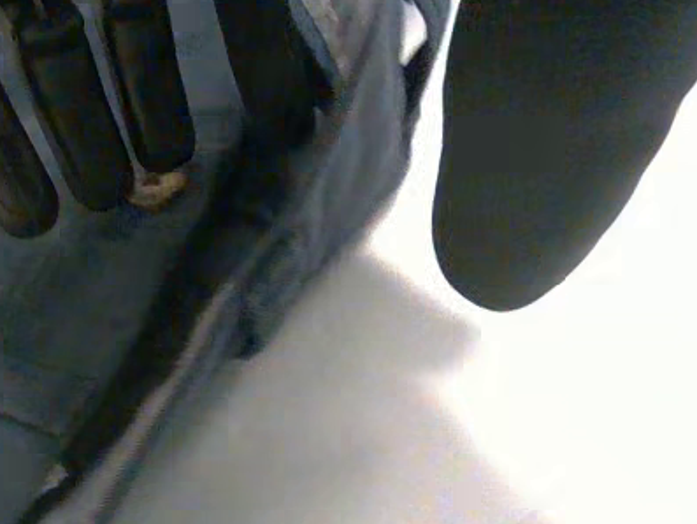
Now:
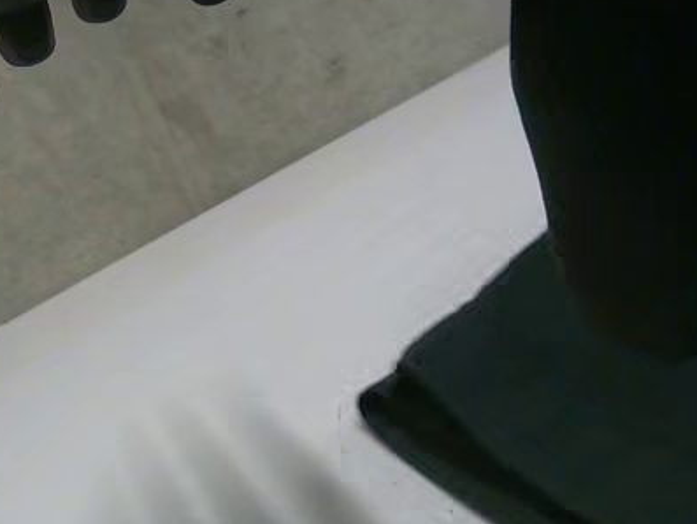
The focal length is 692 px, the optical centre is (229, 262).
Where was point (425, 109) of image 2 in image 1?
out of view
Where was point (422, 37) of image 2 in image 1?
out of view
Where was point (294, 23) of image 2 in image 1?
out of view
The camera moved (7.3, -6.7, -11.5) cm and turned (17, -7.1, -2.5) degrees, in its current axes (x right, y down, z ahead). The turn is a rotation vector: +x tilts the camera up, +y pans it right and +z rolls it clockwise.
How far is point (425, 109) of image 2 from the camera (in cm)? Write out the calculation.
Match in image 1: out of view, so can't triangulate
Depth by eye ≈ 72.7 cm
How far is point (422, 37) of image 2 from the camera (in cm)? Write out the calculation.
Match in image 1: out of view, so can't triangulate
Depth by eye ≈ 80.4 cm
